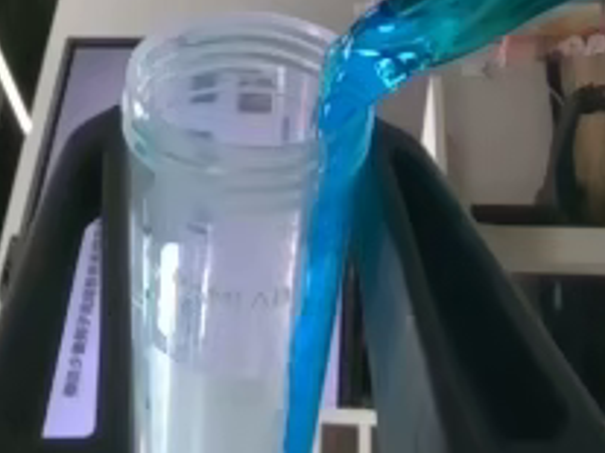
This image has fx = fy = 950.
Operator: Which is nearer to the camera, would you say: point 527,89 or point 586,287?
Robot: point 586,287
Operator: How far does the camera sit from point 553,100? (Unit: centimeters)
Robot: around 379 cm
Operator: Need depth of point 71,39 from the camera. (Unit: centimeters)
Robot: around 358 cm
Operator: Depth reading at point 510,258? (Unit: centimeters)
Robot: around 164 cm
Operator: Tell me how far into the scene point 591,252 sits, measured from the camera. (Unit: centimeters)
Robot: around 162 cm
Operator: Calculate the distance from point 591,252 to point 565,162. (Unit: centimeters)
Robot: around 165 cm
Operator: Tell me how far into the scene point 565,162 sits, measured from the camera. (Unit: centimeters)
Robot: around 321 cm
